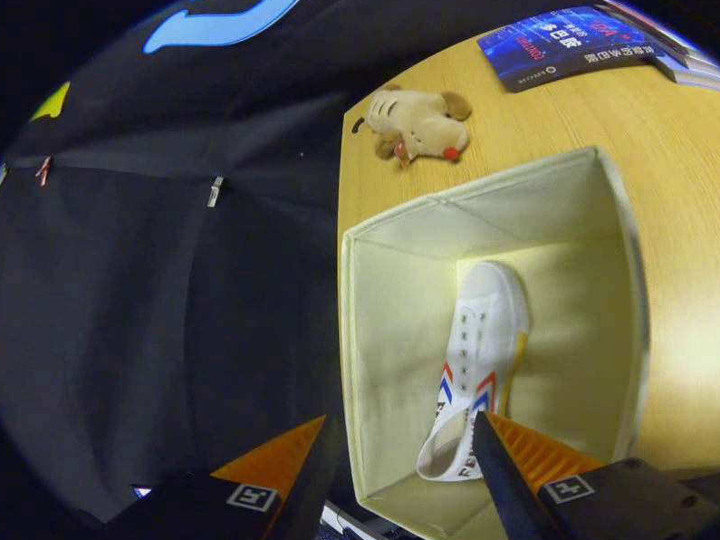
What's the additional depth of pixel x=167, y=349 compared with the open storage box @ x=398, y=327 (mm)? 433 mm
At what distance from the camera does pixel x=312, y=135 appear (mm)? 857 mm
Depth reading at pixel x=626, y=361 (mm)? 172 mm
For this image, determine the depth of pixel x=253, y=356. [mm] 820 mm
